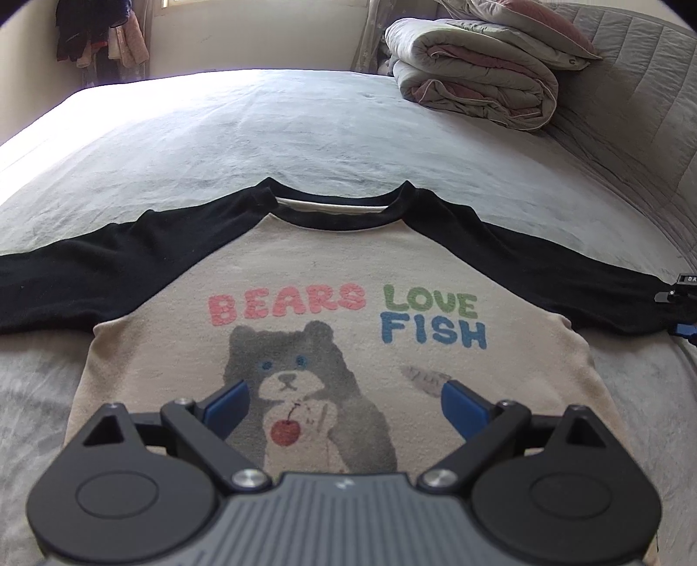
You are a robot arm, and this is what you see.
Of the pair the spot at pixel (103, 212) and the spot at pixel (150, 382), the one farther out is the spot at pixel (103, 212).
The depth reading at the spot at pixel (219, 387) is 0.18 m.
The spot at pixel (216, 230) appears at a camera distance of 0.27 m.
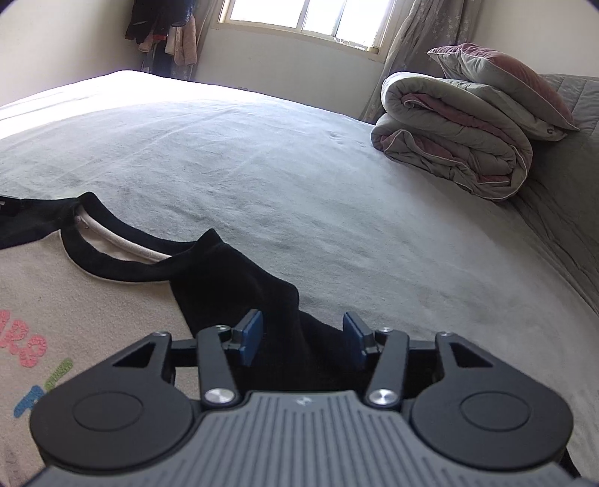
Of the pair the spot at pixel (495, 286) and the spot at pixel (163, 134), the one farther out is the spot at pixel (163, 134).
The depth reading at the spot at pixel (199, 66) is 1.93 m.
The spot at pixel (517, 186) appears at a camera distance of 0.61 m.
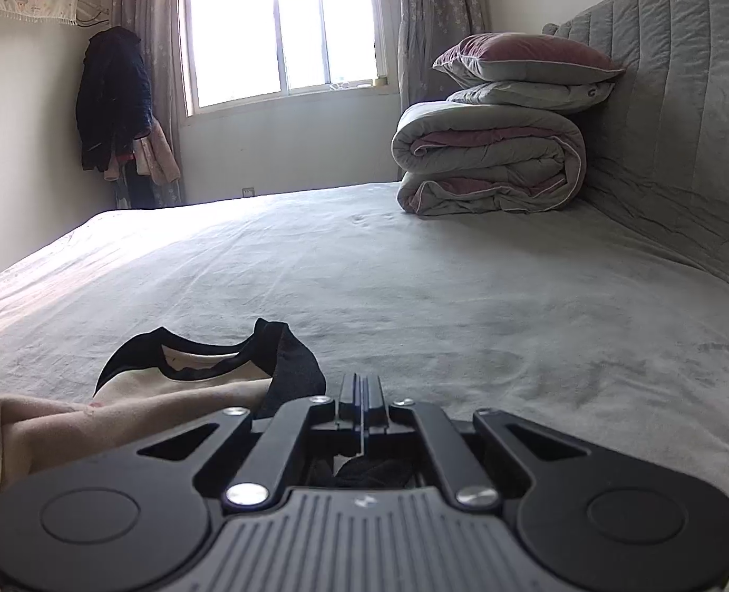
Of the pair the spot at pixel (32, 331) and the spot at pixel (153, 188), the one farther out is the spot at pixel (153, 188).
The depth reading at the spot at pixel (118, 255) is 0.93 m.
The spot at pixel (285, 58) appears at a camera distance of 2.25 m.
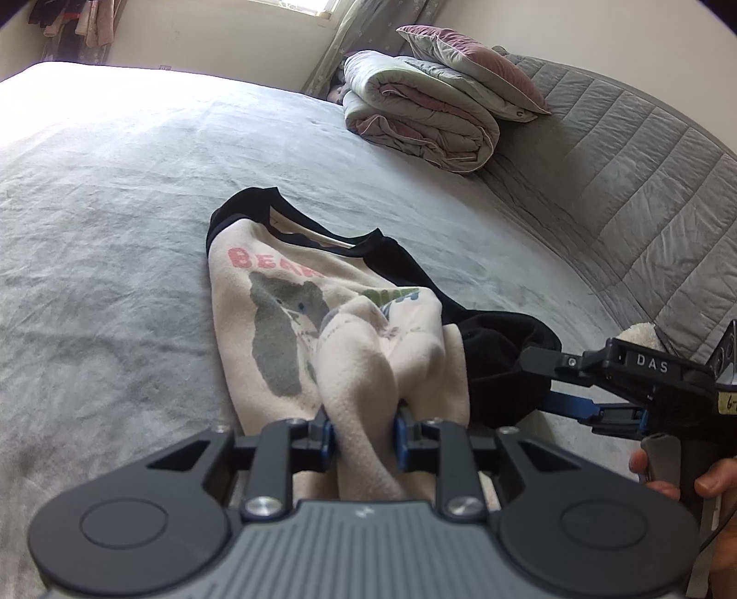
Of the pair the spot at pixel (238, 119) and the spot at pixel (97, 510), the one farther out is the spot at pixel (238, 119).
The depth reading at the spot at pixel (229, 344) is 0.22 m.
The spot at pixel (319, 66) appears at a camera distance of 1.78 m.
